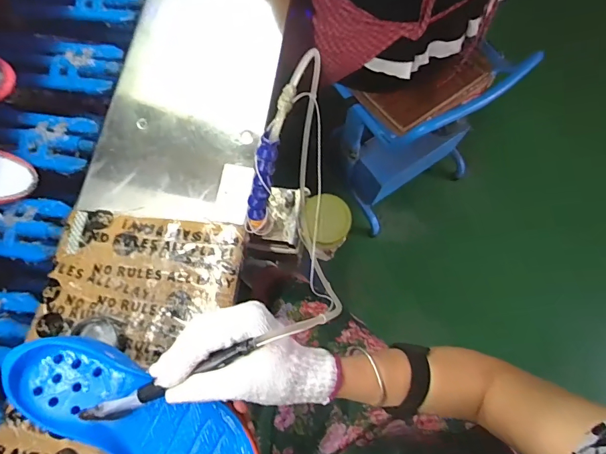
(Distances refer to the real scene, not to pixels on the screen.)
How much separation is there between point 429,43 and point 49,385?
78.8 cm

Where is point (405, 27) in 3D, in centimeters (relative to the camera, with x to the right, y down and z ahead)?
(17.8, -34.5, 71.2)

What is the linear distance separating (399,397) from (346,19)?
0.637m

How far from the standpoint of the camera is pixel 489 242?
1.629 m

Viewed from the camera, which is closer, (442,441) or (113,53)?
(442,441)

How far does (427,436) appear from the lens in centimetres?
49.3

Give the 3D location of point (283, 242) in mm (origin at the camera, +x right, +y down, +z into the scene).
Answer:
(-28, 24, 618)

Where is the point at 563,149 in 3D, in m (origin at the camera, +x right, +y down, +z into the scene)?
(0.865, -0.257, 1.361)

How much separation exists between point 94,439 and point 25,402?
6.9 centimetres

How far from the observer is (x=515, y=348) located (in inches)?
69.78

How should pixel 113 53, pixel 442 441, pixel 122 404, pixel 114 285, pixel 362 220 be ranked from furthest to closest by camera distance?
pixel 362 220 → pixel 113 53 → pixel 114 285 → pixel 442 441 → pixel 122 404

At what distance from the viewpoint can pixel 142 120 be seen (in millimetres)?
611

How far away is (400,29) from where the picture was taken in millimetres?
719

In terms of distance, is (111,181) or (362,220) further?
(362,220)

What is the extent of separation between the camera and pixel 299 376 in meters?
0.360

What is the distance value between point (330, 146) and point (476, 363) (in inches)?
33.46

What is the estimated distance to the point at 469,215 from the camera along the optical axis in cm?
159.1

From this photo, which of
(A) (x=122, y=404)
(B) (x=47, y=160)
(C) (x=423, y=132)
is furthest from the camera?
(C) (x=423, y=132)

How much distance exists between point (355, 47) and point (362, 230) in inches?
24.46

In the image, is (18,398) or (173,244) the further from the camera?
(173,244)

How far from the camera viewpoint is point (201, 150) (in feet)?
1.958

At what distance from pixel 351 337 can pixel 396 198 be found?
75.3cm

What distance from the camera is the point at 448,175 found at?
1.378 m
